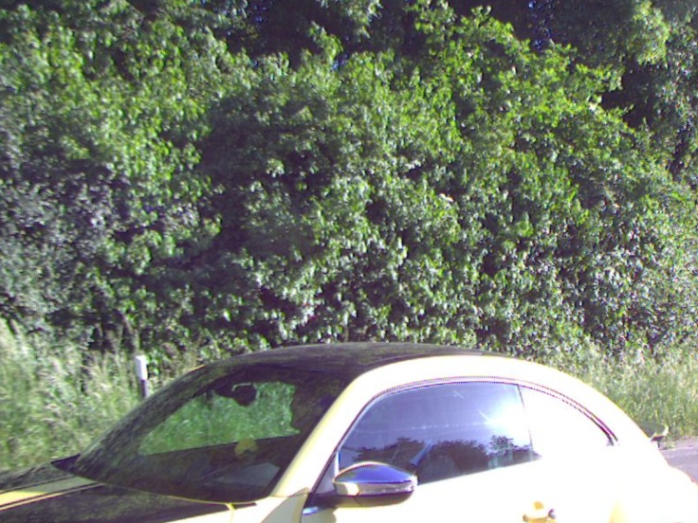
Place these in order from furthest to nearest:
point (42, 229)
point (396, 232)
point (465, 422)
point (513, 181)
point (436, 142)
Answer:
point (513, 181)
point (436, 142)
point (396, 232)
point (42, 229)
point (465, 422)

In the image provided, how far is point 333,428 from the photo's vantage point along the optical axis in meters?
3.80

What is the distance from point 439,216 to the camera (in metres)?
14.2

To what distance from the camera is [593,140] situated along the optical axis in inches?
710

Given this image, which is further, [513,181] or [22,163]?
[513,181]

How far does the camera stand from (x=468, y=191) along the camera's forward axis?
15.2 m

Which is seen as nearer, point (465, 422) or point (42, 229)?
point (465, 422)

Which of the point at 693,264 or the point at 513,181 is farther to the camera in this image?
the point at 693,264

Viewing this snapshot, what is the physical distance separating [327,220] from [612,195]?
752cm

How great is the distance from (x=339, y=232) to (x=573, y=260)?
18.6ft

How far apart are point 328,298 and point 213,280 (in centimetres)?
182

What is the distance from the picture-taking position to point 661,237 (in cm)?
1833

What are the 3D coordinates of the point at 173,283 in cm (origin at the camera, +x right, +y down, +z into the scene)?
(-215, 28, 1158)

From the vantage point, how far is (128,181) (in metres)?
11.5

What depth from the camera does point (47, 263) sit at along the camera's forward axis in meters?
10.8

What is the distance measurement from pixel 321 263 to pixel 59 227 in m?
3.52

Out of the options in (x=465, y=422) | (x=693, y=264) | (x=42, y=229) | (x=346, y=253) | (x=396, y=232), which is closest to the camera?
(x=465, y=422)

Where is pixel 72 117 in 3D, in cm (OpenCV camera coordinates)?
(-338, -168, 1175)

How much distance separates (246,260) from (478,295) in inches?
180

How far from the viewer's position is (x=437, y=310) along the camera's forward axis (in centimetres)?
1413

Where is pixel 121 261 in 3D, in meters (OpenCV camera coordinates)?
(-2.77, 0.01, 11.54)

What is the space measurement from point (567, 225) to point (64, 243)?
359 inches

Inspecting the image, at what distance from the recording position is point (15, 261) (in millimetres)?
10318
